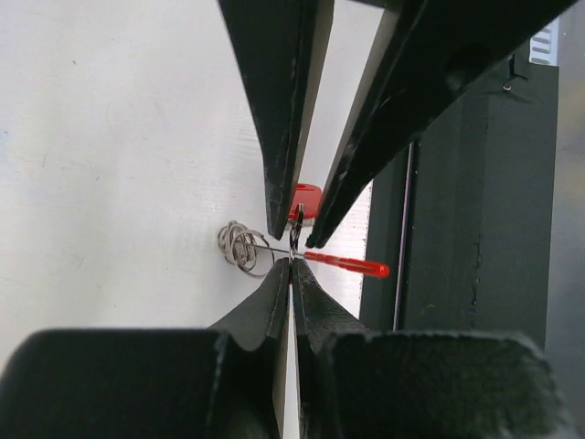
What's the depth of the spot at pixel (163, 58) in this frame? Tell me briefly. Looks like 30.0 cm.
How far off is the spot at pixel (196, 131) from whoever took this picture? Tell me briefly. About 29.7 cm from the camera.
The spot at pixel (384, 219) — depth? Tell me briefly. The spot at pixel (384, 219) sits about 31.2 cm away.
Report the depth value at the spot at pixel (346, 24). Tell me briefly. About 32.0 cm from the camera.
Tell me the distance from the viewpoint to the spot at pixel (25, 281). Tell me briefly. Approximately 27.3 cm.
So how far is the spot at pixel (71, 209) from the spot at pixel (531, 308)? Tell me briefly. Close to 39.5 cm.
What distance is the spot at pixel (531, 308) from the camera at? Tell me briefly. Approximately 31.1 cm.
